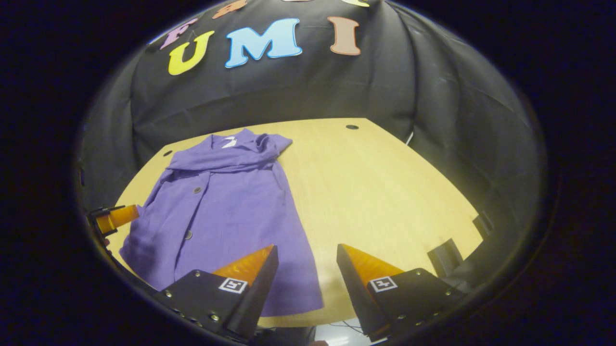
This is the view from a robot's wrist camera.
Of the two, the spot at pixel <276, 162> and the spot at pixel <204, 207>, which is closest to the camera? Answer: the spot at pixel <204, 207>
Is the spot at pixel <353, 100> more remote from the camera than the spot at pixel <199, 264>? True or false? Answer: true
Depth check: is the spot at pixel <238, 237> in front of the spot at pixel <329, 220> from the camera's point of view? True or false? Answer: true
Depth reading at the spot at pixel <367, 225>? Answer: ~222 mm
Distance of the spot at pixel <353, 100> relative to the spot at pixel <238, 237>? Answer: ~756 mm
